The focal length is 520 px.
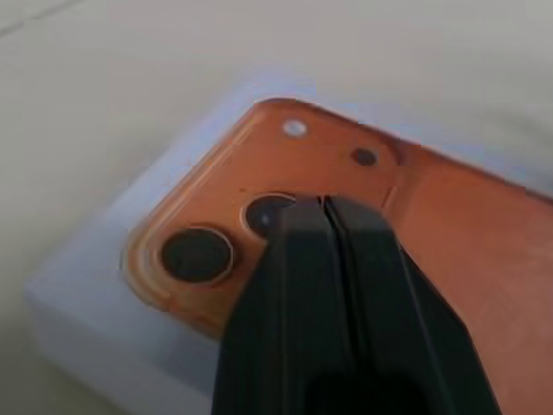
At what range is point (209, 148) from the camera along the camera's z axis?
12.5 cm

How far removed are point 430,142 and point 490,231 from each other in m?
0.032

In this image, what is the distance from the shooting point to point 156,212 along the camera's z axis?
109 mm

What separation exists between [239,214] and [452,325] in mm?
57

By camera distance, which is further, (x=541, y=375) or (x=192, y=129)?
(x=192, y=129)

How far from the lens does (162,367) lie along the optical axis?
87mm

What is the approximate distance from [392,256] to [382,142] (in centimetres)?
7.1

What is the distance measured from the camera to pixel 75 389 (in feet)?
0.337

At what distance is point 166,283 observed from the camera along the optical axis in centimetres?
9.7

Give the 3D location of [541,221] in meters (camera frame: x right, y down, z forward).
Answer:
(0.065, 0.003, 0.125)

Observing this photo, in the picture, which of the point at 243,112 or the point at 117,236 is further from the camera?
the point at 243,112

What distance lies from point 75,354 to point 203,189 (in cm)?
4.2

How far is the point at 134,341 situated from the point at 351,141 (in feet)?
0.251

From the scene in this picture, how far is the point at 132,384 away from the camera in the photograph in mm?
94

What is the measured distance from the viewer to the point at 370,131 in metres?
0.139

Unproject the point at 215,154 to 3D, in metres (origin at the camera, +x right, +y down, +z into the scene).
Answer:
(-0.015, -0.013, 0.124)

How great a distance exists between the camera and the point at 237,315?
7.0cm

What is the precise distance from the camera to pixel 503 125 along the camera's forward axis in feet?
0.624

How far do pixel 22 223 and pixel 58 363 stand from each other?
41mm

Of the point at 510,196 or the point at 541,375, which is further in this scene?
the point at 510,196

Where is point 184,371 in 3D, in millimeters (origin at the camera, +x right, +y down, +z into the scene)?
(-15, 27, 87)
